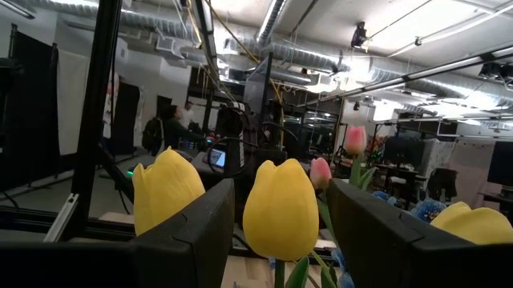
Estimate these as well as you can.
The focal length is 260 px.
what depth is the yellow tulip at column 280, row 219 at
Report lengths in cm. Use a full sentence.
=> From the lens, the yellow tulip at column 280, row 219 is about 11.4 cm away.
Q: in the gripper's frame, how should the end effector translate to align with the yellow tulip at column 280, row 219 in cm? Use a full sentence.
=> Lining the jaws up with the yellow tulip at column 280, row 219 requires a translation of 0.1 cm to the left and 1.5 cm down.
